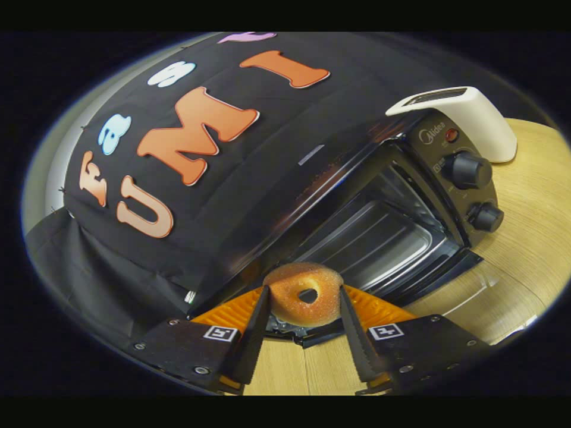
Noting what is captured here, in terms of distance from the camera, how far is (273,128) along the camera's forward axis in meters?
0.549

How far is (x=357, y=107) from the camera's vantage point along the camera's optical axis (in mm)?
517

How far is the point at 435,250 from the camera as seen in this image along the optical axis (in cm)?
16.1

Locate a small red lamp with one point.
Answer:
[451, 135]

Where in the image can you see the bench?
[537,238]

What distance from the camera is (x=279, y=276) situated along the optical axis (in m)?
0.140

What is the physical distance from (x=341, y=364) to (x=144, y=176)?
0.818m

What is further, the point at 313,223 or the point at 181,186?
the point at 181,186

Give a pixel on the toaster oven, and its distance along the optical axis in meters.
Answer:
(395, 220), 0.220 meters

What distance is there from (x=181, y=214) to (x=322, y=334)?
2.146ft

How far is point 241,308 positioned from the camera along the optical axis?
0.104 meters

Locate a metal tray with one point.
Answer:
[376, 244]

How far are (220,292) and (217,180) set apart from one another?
0.515 meters

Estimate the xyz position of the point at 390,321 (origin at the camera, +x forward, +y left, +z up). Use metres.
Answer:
(0.074, -0.052, -0.063)

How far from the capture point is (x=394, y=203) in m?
0.216

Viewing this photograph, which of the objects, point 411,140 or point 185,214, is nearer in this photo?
point 411,140

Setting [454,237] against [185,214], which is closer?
[454,237]

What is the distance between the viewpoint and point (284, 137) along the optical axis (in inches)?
22.25

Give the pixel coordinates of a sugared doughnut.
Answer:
(303, 295)

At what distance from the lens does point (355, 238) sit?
260 millimetres

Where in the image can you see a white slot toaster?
(466, 116)

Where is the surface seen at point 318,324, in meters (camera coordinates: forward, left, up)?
(0.116, -0.022, -0.090)

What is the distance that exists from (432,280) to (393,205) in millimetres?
121
